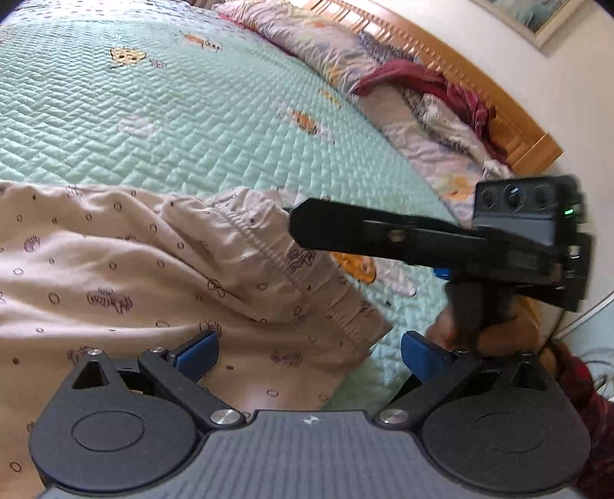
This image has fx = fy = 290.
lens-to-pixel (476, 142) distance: 28.3 inches.
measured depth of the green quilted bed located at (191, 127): 10.9 inches.
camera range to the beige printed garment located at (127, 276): 4.9 inches.
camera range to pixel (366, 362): 8.9 inches.
